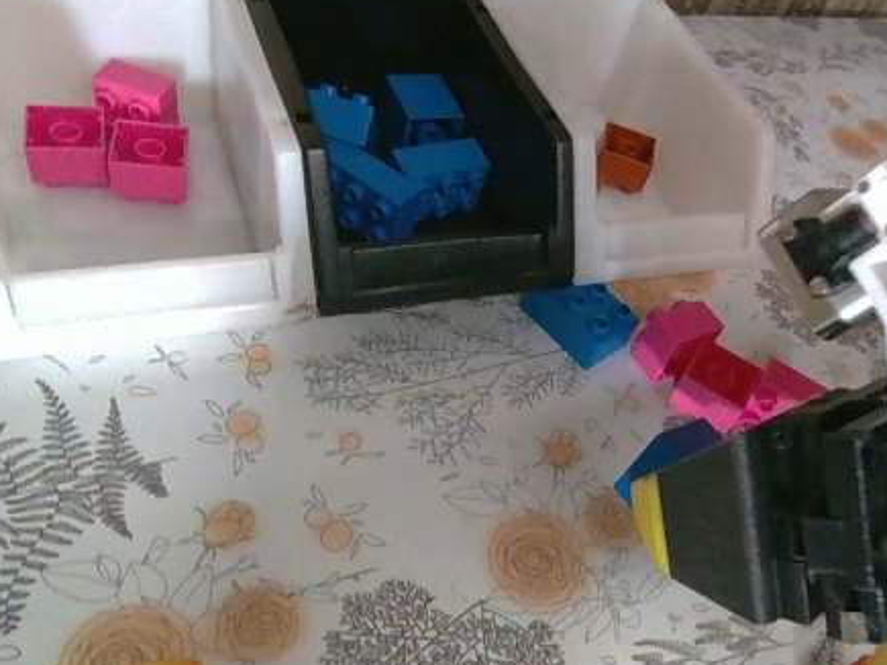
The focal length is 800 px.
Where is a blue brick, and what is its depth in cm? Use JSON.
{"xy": [590, 323], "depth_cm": 36.9}
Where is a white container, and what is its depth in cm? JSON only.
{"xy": [604, 47], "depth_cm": 48.3}
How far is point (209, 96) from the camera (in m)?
0.408
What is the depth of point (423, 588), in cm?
29.5
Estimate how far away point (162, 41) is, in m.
0.379
